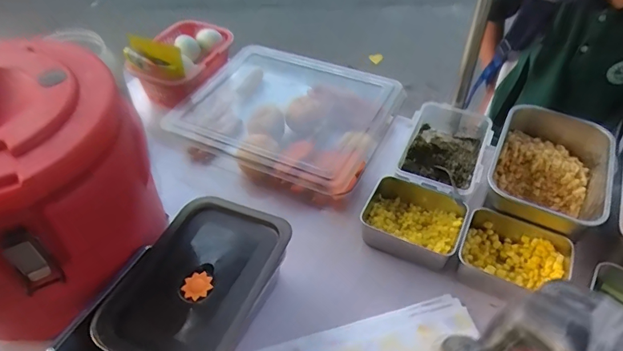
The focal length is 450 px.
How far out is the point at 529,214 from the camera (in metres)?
0.634

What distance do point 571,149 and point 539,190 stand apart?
9.7cm

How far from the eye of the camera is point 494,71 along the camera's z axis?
983mm

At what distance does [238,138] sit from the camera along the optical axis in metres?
0.808

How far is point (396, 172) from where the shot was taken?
2.289ft

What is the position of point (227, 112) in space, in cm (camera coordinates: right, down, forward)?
(-15.4, -11.7, 82.8)

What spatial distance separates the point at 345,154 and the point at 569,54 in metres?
0.469

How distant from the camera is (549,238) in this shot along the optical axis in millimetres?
627

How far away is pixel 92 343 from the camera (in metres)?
0.505

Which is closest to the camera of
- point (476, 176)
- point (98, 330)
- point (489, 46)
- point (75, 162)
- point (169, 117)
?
point (75, 162)

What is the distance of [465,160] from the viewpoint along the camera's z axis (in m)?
0.729

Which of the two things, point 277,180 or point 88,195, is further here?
point 277,180

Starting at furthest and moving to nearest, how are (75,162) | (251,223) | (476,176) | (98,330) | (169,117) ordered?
(169,117)
(476,176)
(251,223)
(98,330)
(75,162)

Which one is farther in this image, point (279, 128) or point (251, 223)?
point (279, 128)

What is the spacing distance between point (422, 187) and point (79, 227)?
0.461 m

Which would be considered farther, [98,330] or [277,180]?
[277,180]

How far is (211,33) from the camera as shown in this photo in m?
0.894

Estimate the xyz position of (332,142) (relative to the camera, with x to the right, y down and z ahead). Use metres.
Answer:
(0.036, -0.058, 0.785)

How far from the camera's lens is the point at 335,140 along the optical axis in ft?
2.581

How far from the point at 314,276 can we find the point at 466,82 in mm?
414

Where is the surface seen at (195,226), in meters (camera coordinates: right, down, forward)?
(-0.151, 0.067, 0.587)

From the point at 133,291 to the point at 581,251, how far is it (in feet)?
1.928

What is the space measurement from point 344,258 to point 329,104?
0.287 metres
